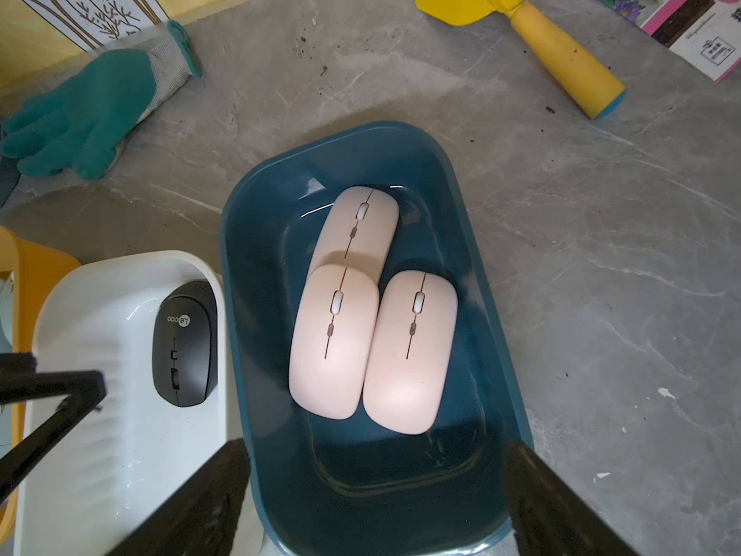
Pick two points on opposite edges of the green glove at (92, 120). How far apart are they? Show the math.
Physical size ≈ 21.8 cm
Endpoints: (17, 169), (193, 56)
Size in the image = √((193 − 17)² + (169 − 56)²) = 209 px
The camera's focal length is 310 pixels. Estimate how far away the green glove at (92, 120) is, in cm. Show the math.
Distance = focal length × physical size ÷ size in the image = 310 × 21.8 ÷ 209 = 32.3 cm
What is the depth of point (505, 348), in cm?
17.4
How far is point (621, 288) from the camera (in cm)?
22.7
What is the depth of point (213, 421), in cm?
26.7
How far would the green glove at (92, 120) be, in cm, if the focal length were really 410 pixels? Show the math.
Distance = focal length × physical size ÷ size in the image = 410 × 21.8 ÷ 209 = 42.8 cm
